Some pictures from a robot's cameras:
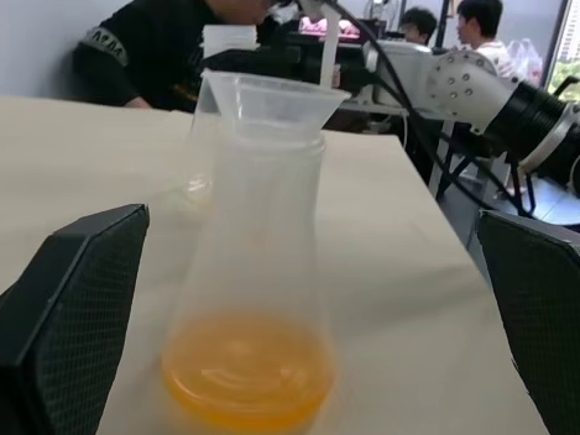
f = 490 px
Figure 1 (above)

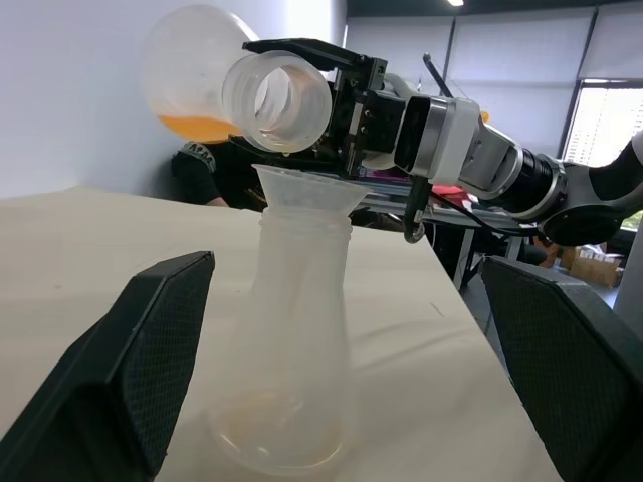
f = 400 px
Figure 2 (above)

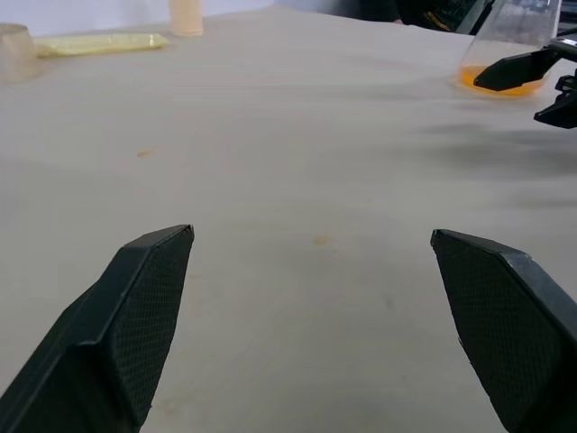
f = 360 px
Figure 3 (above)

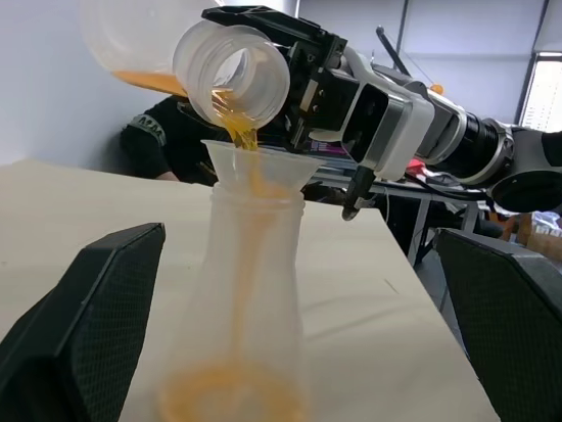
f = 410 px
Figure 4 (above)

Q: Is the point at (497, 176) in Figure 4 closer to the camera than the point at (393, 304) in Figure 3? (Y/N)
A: N.
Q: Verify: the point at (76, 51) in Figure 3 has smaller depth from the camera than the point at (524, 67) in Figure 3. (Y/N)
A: N.
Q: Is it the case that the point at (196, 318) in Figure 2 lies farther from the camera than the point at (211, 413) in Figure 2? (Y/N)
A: N.
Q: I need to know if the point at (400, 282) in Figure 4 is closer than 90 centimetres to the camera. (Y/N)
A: Y.
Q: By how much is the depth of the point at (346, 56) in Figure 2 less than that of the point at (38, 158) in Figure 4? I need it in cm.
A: 60.0
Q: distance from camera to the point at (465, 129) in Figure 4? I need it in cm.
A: 32.3
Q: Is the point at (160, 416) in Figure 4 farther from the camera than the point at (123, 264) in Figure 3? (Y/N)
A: Y.
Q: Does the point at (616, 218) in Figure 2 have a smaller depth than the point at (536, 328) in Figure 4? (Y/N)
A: N.
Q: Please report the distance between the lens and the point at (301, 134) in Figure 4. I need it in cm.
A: 23.2
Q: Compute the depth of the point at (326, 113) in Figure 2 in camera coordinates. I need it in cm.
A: 23.9
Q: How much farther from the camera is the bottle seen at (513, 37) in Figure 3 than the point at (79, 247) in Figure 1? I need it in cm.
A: 28.2
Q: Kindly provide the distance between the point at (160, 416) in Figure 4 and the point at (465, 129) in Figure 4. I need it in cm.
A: 29.5
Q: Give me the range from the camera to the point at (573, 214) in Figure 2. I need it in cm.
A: 34.3
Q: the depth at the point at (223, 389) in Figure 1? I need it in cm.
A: 23.1
